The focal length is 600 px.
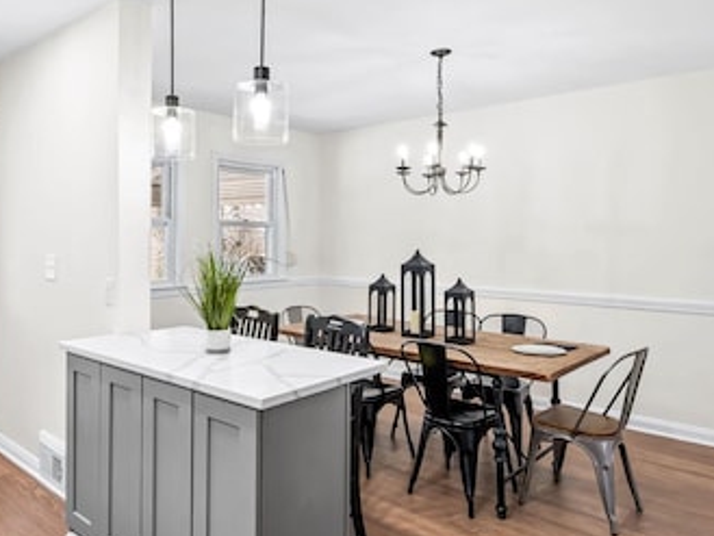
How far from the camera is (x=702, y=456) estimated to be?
414 centimetres

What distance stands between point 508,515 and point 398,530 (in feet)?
1.99

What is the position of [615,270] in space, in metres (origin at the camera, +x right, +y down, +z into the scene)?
(1.91, 0.01, 4.75)

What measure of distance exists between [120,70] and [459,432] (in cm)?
248

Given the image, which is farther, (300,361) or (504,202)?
(504,202)

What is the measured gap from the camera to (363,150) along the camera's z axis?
20.4 ft

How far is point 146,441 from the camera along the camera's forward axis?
7.05 ft

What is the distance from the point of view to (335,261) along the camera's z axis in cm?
650

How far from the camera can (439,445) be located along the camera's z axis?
13.8 ft

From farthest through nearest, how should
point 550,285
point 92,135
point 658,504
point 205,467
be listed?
point 550,285 → point 658,504 → point 92,135 → point 205,467

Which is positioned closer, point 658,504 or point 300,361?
point 300,361

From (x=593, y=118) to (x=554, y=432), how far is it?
268 cm

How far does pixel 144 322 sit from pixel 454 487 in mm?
1967

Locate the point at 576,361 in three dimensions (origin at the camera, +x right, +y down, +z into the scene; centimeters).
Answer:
(114, 49, 334)

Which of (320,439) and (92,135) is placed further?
(92,135)

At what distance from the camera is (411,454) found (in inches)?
157

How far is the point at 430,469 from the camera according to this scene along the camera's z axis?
3.76 m

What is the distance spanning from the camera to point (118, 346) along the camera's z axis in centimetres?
245

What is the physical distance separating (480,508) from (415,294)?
134cm

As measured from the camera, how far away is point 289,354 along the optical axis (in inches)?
93.3

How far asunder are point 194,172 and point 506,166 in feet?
8.97

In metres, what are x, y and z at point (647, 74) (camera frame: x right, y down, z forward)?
(2.01, -1.36, 4.41)

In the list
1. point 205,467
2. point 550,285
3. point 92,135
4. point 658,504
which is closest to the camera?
point 205,467
